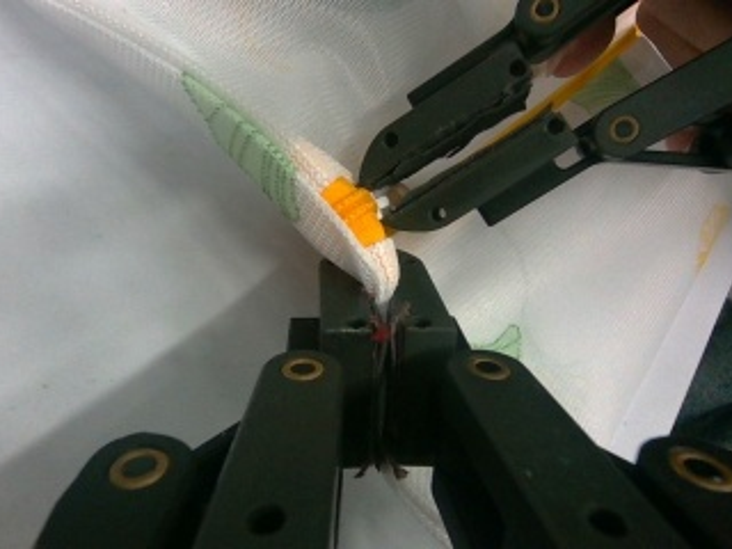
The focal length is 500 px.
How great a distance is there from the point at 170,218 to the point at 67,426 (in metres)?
0.049

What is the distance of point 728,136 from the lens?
0.114 metres

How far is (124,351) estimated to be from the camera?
0.316ft

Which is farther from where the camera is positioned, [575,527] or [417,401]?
[417,401]

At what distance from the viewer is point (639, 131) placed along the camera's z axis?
4.54 inches

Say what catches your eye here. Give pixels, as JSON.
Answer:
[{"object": "orange slider", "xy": [355, 211]}]

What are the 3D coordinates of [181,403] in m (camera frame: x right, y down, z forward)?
(-0.038, 0.027, 0.099)

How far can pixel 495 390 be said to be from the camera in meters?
0.066

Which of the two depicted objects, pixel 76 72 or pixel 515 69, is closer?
pixel 76 72

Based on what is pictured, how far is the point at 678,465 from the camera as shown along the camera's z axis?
0.056 meters

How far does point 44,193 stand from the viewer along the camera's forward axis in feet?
0.317

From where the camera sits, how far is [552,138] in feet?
0.395

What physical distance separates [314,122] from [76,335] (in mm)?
87

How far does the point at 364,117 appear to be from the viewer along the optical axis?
0.518ft

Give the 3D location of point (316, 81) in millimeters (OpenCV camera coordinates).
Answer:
(-15, -58, 147)

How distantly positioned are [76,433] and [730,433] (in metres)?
0.403

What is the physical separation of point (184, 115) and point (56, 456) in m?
0.071
